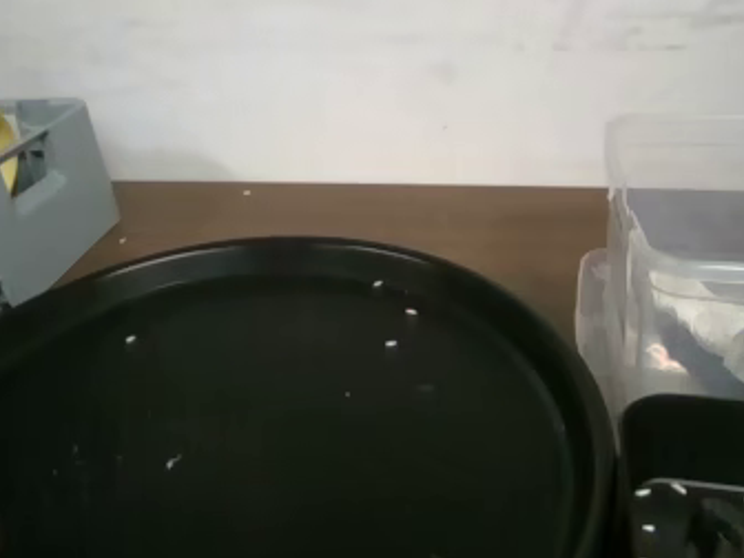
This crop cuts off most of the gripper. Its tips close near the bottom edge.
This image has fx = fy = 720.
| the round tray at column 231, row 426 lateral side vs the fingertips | left |
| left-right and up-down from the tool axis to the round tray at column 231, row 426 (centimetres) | left 5 and down 15 |
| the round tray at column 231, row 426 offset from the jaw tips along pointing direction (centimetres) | 23 |
